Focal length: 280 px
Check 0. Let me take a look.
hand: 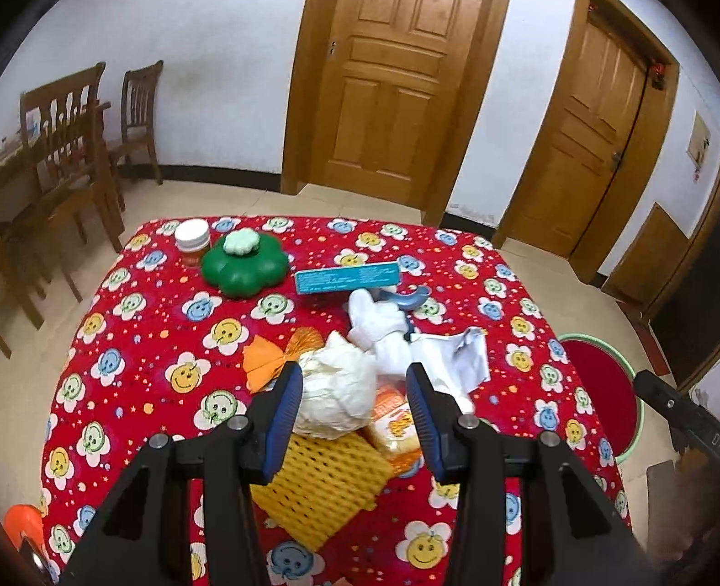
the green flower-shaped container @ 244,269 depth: 0.256 m
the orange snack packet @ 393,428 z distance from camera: 0.170 m
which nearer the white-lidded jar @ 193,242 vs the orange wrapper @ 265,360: the orange wrapper
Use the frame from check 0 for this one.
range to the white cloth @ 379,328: 0.199 m
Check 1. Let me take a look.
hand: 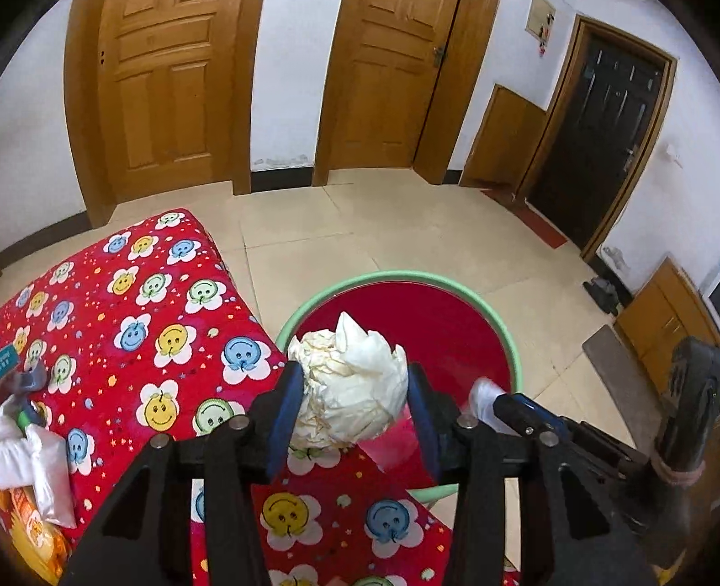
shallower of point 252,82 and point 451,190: point 252,82
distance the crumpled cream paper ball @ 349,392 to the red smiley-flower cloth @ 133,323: 0.198 m
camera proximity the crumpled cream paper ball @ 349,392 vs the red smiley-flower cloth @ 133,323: the crumpled cream paper ball
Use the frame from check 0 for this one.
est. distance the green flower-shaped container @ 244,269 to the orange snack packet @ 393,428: 0.195 m
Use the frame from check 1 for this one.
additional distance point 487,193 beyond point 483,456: 2.008 m
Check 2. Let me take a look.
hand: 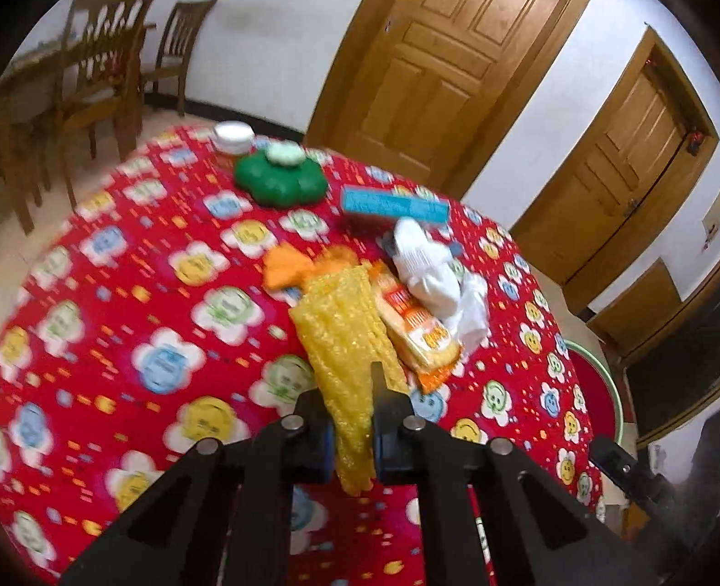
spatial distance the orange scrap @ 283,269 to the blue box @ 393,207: 0.100 m
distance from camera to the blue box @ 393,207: 0.217 m
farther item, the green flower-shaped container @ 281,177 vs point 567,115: point 567,115
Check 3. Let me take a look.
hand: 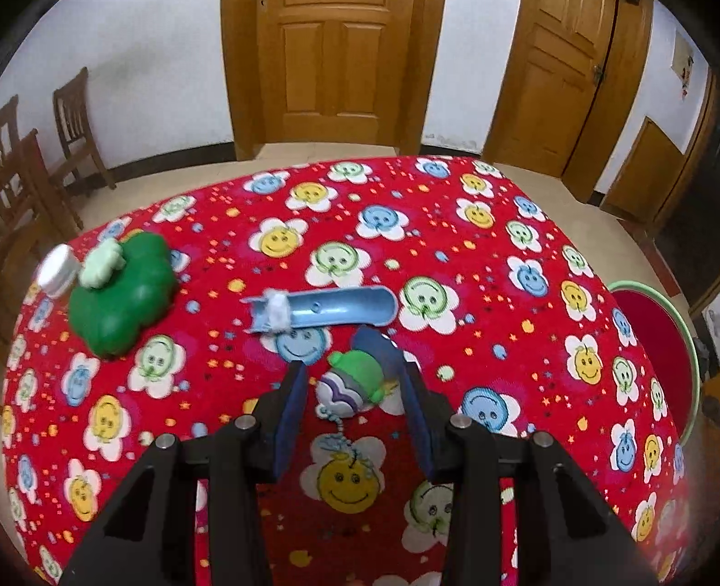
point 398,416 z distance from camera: 0.118 m
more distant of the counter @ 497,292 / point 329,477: the counter @ 497,292
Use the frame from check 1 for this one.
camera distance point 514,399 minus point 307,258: -0.942 m
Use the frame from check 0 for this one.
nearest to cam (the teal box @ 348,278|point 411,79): the teal box @ 348,278
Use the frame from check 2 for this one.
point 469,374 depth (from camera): 0.199 m
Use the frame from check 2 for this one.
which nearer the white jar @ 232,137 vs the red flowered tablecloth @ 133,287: the red flowered tablecloth
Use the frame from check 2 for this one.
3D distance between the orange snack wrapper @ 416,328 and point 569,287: 2.339 m
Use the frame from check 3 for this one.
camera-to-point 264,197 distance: 0.205 m
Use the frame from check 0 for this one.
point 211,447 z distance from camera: 0.061 m
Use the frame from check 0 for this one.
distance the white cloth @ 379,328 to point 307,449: 0.097 m
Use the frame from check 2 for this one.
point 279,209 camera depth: 0.238 m
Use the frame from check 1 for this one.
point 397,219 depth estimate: 1.444 m
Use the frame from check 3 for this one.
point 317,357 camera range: 0.132 m
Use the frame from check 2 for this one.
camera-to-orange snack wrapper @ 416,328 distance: 0.177 m
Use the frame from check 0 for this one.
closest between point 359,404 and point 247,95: point 359,404
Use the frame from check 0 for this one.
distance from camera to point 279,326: 0.243 m
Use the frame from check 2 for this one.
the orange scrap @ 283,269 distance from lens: 0.183 m
